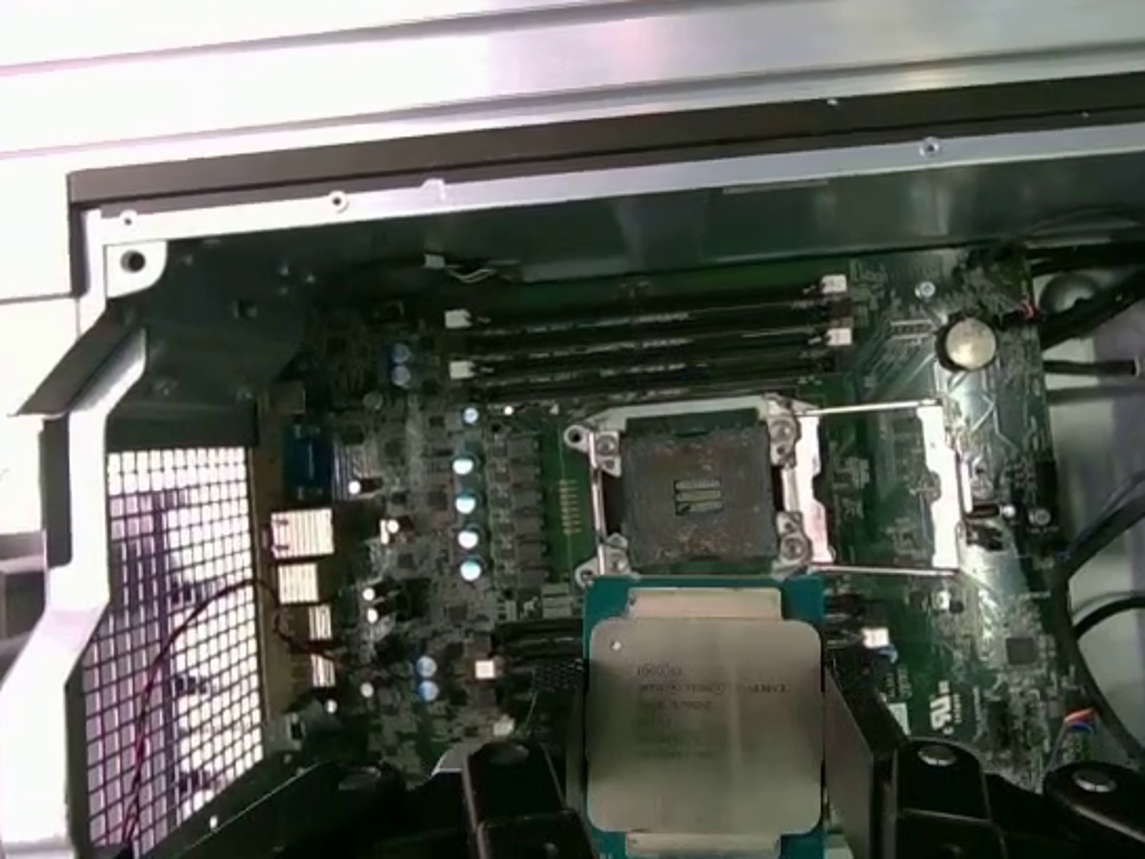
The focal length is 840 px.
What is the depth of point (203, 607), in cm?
26.6
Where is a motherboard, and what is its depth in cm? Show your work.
Position in the image: (506, 441)
Opposite edges: (274, 532), (1057, 516)
Size in the image = √((1057 - 274)² + (532 - 516)²) = 783 px
Physical size ≈ 30.1 cm
Distance = focal length · physical size / size in the image = 840 · 30.1 / 783 = 32.3 cm
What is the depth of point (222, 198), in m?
0.193
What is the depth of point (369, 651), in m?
0.329
